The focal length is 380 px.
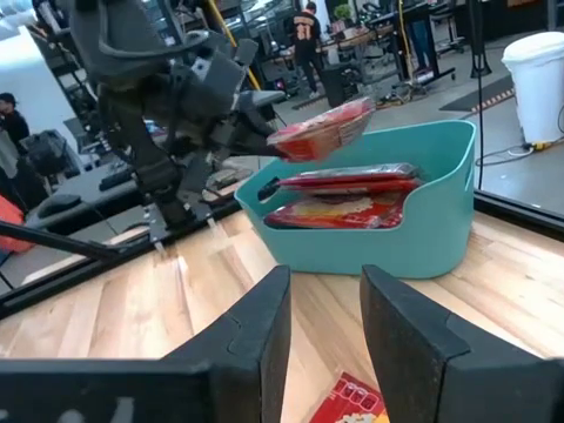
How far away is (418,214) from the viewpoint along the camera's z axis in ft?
1.164

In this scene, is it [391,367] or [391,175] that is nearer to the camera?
[391,367]

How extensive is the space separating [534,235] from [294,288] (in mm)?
269

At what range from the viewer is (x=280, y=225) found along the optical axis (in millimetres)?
496

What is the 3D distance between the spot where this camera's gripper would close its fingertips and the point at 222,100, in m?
0.287

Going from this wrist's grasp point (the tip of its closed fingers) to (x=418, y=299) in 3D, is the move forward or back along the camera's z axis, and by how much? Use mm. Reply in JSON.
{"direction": "back", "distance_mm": 29}

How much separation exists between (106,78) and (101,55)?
23 mm

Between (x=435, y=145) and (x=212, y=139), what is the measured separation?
291 mm

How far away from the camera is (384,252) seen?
393 millimetres

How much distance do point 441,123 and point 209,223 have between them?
0.439 metres

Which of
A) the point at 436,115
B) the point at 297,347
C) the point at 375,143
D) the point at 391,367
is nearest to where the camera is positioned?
the point at 391,367

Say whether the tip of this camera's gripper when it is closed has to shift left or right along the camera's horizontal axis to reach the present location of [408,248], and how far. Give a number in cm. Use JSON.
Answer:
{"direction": "right", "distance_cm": 11.3}

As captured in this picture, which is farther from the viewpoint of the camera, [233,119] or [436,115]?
[436,115]

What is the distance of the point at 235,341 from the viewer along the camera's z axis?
6.3cm

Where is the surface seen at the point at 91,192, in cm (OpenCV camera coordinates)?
(-50.5, -5.1, 101.5)

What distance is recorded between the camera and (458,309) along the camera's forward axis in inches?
13.42

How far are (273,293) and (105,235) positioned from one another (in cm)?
89.4

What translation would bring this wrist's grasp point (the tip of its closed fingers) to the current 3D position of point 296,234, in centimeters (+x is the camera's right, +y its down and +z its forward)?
(0.4, 0.8, 33.4)

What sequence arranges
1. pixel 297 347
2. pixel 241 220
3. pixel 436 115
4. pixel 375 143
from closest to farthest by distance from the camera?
1. pixel 297 347
2. pixel 375 143
3. pixel 241 220
4. pixel 436 115

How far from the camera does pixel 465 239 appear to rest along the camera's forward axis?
0.403 m

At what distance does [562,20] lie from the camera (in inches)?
135.68

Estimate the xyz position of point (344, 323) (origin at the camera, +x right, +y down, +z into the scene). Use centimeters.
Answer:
(6.2, 11.1, 37.2)

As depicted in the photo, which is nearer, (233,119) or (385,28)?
(233,119)

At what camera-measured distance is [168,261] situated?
64.0cm

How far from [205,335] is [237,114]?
0.357 meters

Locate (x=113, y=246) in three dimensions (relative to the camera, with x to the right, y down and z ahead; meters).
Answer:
(-0.306, 0.063, 0.696)

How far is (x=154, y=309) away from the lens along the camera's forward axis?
523 mm
